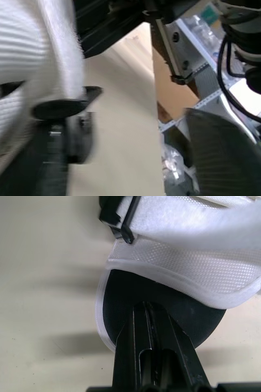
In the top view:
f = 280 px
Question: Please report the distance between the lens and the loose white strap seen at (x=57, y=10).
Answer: 0.080 m.

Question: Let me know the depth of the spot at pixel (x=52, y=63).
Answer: 0.077 m.

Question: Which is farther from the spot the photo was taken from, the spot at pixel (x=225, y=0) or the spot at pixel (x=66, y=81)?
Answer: The spot at pixel (x=225, y=0).

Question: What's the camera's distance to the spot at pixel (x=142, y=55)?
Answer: 0.377 m.

